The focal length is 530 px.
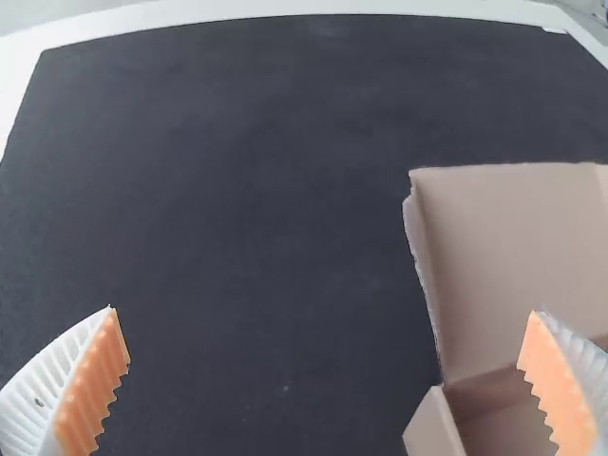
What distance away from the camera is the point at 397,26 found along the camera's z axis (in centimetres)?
81.1

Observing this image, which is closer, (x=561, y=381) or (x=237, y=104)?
(x=561, y=381)

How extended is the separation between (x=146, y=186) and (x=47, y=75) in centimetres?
33.7

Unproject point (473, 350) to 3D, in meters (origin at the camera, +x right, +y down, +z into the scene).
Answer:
(0.087, 0.067, 0.298)

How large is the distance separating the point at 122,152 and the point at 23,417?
19.66 inches

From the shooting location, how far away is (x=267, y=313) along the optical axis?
1.373ft

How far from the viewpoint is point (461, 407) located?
0.336 meters

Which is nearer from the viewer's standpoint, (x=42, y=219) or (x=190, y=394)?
(x=190, y=394)

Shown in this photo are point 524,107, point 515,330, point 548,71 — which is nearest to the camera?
point 515,330

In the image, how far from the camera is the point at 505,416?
0.369 metres

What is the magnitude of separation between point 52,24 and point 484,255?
876 mm

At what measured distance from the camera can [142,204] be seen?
486 millimetres

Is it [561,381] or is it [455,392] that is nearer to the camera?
[561,381]

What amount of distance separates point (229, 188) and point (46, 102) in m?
0.332

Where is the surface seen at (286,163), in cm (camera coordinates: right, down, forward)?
(-4.3, -7.7, 54.2)

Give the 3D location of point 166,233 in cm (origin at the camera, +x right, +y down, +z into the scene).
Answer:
(-14.8, -0.4, 46.5)

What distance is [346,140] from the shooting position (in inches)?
22.79

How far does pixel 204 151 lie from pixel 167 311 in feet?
0.669

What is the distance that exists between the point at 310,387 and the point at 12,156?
449mm

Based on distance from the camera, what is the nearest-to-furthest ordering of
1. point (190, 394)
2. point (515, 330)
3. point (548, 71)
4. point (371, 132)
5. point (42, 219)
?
point (515, 330)
point (190, 394)
point (42, 219)
point (371, 132)
point (548, 71)

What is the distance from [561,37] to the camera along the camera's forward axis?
0.912 metres

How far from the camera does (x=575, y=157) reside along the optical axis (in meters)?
0.613

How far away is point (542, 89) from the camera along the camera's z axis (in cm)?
72.5
